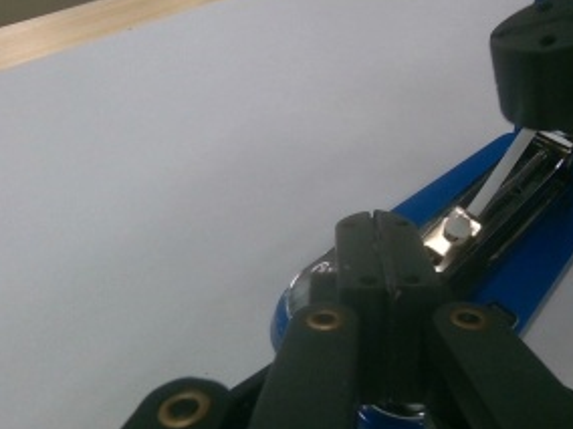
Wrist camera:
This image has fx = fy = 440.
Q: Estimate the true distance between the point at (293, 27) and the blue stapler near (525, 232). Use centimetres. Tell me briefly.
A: Going straight from the point at (293, 27) to the blue stapler near (525, 232) covers 18.9 cm.
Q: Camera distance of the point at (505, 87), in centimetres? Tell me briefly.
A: From the lens, the point at (505, 87) is about 9.0 cm away.
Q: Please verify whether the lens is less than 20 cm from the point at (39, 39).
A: No.
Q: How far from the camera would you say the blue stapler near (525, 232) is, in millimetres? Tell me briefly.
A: Looking through the camera, the blue stapler near (525, 232) is about 129 mm away.
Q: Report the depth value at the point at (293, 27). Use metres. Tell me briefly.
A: From the lens, the point at (293, 27) is about 0.261 m away.
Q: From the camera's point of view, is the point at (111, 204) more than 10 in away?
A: No.
